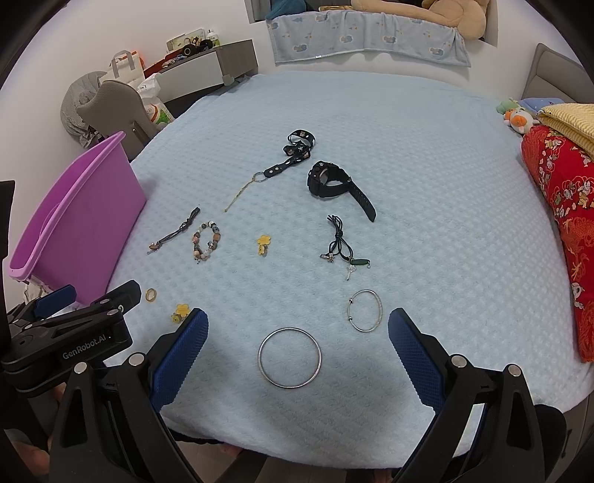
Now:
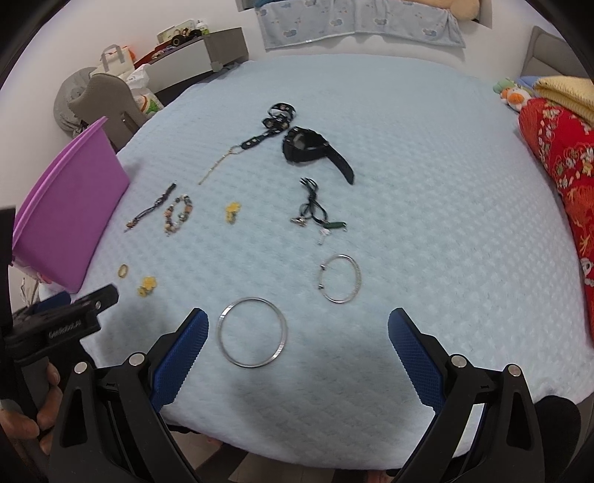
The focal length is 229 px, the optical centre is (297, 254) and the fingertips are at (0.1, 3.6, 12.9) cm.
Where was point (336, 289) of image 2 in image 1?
[362, 320]
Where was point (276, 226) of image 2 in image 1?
[306, 261]
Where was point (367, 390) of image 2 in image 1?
[388, 403]
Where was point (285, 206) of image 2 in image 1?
[314, 241]
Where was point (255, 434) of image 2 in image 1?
[294, 444]
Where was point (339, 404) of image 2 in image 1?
[366, 415]
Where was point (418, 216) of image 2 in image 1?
[430, 253]
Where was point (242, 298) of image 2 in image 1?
[280, 328]
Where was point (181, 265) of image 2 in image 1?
[215, 294]
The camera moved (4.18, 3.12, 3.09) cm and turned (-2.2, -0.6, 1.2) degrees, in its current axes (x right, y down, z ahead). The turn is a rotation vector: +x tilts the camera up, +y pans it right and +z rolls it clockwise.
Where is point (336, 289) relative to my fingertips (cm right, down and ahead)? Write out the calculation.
Match in image 1: (362, 320)
Lens distortion: too large to triangulate
Depth by eye ≈ 22.4 cm
Right of the camera = (x − centre x) × depth / focal length = (336 − 297) × 22.4 / 229 = 3.8 cm
Down from the camera = (y − centre y) × depth / focal length = (289 − 254) × 22.4 / 229 = 3.4 cm
From the fingertips = (right, down, depth) − fingertips = (3.8, 3.4, 22.4) − (0.1, 3.6, 12.9) = (3.7, -0.2, 9.5) cm
Between the fingers? no
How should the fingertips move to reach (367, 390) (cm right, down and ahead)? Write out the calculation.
Match in image 1: (388, 403)
Lens distortion: too large to triangulate
Depth by eye ≈ 16.8 cm
Right of the camera ≈ 6.1 cm
Down from the camera ≈ 11.9 cm
From the fingertips = (right, down, depth) − fingertips = (6.1, 11.9, 16.8) − (0.1, 3.6, 12.9) = (6.0, 8.3, 3.9) cm
Between the fingers? no
